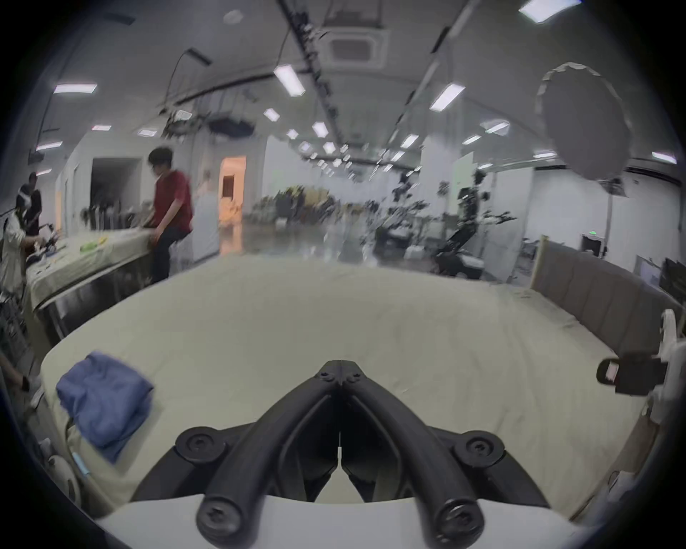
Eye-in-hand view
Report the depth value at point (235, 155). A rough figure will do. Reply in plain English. Measured from the camera, point (235, 155) is 599 cm away.
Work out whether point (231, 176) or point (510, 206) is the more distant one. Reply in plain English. For point (231, 176) versus point (510, 206), the deeper object is point (231, 176).
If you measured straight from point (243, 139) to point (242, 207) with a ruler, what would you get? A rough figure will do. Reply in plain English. The real-world distance between point (243, 139) and point (242, 207) is approximately 261 cm.
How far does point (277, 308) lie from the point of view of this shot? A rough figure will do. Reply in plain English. Point (277, 308) sits 55 cm from the camera.
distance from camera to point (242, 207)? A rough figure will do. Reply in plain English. Point (242, 207) lies at roughly 661 cm from the camera.
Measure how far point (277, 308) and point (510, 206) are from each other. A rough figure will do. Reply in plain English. The segment joining point (277, 308) and point (510, 206) has a length of 340 cm.
